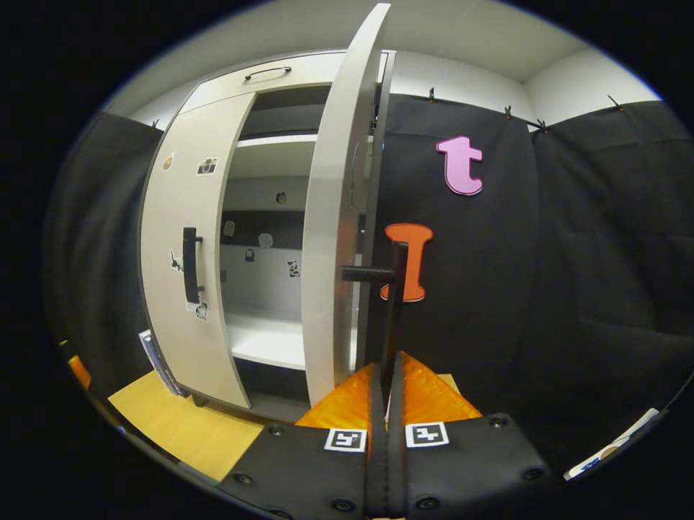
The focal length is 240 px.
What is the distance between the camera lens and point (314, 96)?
9.06 inches

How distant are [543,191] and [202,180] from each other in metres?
0.658

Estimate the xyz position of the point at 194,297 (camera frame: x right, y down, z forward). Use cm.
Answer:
(-15.0, 3.9, 18.7)

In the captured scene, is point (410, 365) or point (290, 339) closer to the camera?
point (410, 365)

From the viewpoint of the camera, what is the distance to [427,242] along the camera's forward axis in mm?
441

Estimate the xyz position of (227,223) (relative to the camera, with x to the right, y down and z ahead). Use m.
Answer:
(-0.221, -0.075, 0.379)

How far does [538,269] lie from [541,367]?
0.280m

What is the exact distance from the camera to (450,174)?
417mm

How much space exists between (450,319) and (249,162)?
0.500 metres

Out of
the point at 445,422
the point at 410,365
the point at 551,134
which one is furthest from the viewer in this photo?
the point at 551,134

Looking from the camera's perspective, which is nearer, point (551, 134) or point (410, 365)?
point (410, 365)

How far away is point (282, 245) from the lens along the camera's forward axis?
0.378 m

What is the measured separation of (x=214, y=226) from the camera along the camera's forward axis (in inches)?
7.54

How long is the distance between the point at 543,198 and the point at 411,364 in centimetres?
56.7

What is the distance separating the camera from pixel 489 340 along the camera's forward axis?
0.440 meters

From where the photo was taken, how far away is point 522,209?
1.324 ft

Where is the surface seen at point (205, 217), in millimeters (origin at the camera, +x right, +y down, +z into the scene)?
(-138, -47, 191)

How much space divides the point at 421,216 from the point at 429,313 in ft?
0.757

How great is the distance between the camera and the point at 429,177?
16.78 inches

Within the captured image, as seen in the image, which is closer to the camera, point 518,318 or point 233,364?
point 233,364

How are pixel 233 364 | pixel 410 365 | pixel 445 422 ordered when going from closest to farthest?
1. pixel 445 422
2. pixel 410 365
3. pixel 233 364

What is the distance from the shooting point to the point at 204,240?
0.193 meters

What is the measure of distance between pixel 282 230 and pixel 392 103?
0.418 meters
